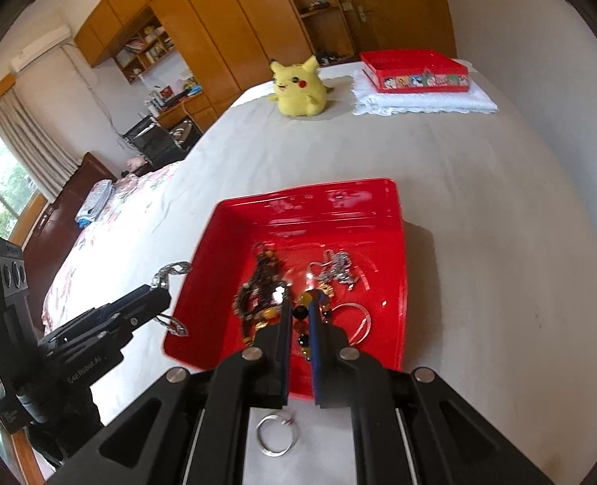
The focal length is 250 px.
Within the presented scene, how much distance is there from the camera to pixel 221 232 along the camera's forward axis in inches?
13.62

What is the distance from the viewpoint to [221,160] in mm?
574

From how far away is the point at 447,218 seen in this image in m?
0.27

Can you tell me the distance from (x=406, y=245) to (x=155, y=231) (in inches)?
20.40

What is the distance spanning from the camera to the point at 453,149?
0.34 m

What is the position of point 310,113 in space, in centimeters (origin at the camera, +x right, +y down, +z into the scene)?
(3.0, -31.6, 54.2)

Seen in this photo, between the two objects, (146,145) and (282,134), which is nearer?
(282,134)

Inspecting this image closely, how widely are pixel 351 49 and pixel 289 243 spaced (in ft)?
7.05

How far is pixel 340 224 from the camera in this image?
32.4cm

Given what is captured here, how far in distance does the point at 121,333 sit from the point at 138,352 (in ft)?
0.97

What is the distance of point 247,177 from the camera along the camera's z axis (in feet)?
1.57

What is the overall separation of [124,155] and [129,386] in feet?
9.46

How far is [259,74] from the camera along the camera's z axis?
172.1cm

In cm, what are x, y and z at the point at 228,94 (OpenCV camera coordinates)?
(-65.1, -137.7, 191.4)

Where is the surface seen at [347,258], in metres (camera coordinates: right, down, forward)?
(0.058, 0.019, 0.285)

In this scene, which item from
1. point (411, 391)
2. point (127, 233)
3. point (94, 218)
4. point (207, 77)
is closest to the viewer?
point (411, 391)

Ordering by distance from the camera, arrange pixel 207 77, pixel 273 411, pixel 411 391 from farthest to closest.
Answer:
pixel 207 77 → pixel 273 411 → pixel 411 391

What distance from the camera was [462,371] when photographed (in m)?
0.17

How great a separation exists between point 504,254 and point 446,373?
0.16 metres

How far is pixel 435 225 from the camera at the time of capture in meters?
0.27

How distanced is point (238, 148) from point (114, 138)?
2662 mm

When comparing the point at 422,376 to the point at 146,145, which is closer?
the point at 422,376

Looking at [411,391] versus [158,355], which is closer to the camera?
[411,391]
